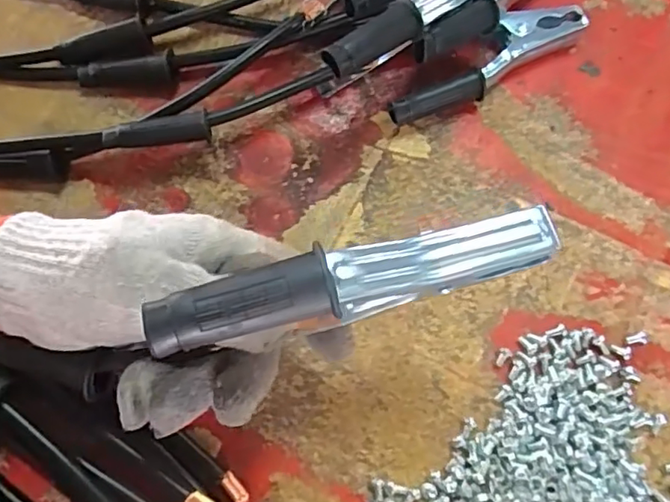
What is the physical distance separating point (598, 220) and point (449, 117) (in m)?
0.113

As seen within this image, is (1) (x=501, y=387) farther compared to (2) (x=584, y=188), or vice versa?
(2) (x=584, y=188)

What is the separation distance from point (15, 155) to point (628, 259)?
0.375m

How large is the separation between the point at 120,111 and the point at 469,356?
0.269 m

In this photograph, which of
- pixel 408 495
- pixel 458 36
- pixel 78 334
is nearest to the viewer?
pixel 78 334

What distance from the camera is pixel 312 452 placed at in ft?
1.023

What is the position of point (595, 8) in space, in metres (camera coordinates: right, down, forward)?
(0.189, -0.176, 0.385)

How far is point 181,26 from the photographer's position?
363 millimetres

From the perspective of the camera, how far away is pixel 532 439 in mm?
303

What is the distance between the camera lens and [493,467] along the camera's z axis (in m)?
0.300

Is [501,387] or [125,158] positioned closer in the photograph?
[501,387]

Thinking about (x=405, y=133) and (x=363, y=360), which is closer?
(x=363, y=360)

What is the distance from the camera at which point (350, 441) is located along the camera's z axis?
1.029ft

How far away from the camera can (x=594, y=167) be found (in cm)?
35.3

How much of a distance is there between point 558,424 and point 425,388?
70 millimetres

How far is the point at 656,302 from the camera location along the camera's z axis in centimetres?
33.2

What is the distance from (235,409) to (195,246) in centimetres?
6.8

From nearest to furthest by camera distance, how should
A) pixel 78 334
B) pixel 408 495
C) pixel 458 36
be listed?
pixel 78 334 < pixel 408 495 < pixel 458 36

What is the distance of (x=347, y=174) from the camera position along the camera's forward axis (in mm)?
350

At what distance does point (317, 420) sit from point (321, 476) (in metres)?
0.028

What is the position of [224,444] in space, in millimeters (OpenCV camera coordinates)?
(-59, 102, 312)

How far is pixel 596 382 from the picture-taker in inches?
12.42

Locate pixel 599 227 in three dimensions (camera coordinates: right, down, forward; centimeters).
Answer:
(16.3, -1.6, 34.3)
